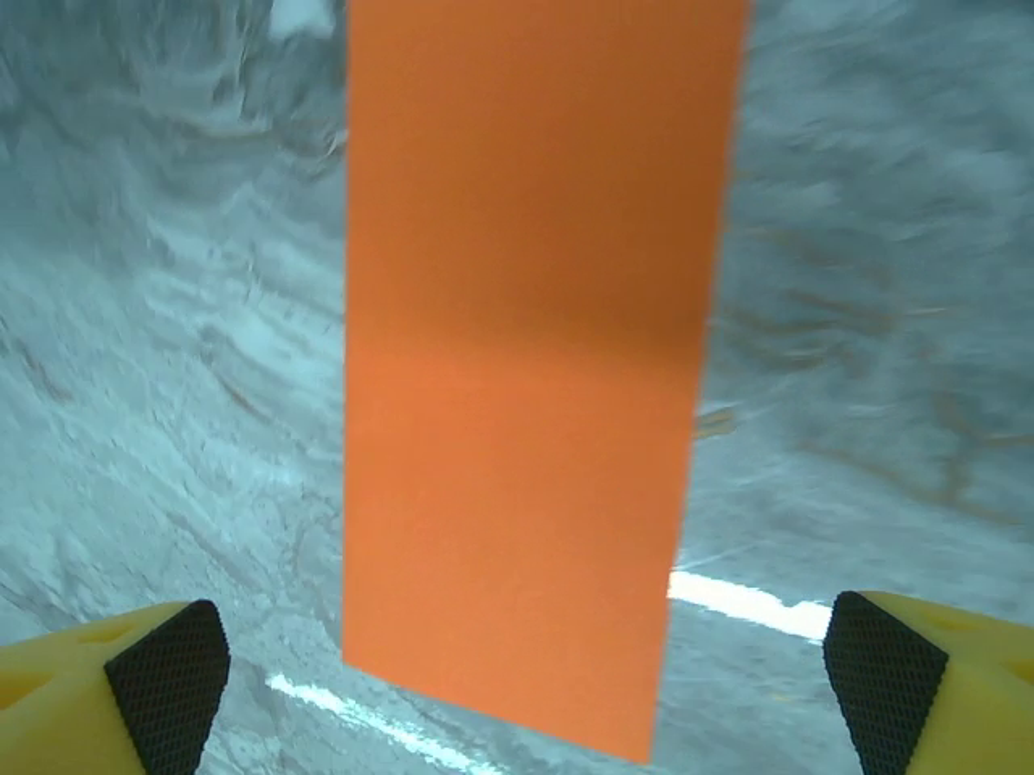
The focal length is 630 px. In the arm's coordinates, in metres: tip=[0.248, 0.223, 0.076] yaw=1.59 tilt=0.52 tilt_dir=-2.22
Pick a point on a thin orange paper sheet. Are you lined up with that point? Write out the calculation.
Thin orange paper sheet: at (540, 141)
Spot straight below the gripper: (635, 502)
Offset right in the image ≈ -0.021 m
Offset up in the image ≈ 0.085 m
Image right, in the arm's axes = (cos(yaw), sin(yaw)) = (cos(1.59), sin(1.59)) = (-0.019, 1.000)
Image up, in the arm's axes = (-sin(yaw), cos(yaw)) = (-1.000, -0.019)
Move = offset right × image right + offset up × image up = -0.021 × (-0.019, 1.000) + 0.085 × (-1.000, -0.019) = (-0.085, -0.023) m
Goal = tip + move = (0.248, 0.223) + (-0.085, -0.023) = (0.163, 0.200) m
Distance to move = √((-0.085)² + (-0.023)²) = 0.088 m
Lined up (within 0.02 m)? 0.088 ≥ 0.02, so no
